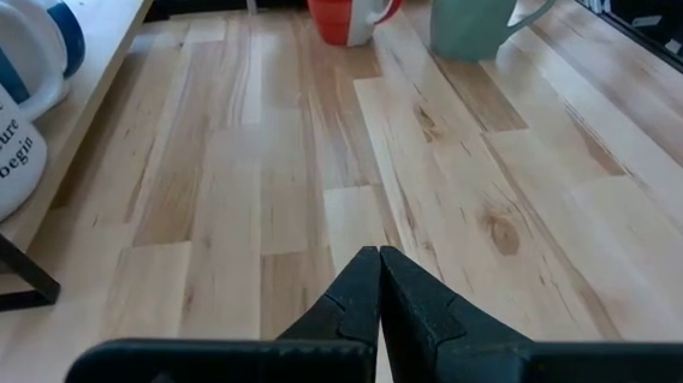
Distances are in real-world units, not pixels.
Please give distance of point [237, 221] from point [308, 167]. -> 2.7 in
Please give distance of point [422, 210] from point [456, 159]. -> 2.4 in
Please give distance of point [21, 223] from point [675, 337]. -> 13.7 in
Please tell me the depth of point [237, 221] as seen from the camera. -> 10.2 in
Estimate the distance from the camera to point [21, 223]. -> 8.1 in
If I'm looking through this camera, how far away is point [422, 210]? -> 10.3 in
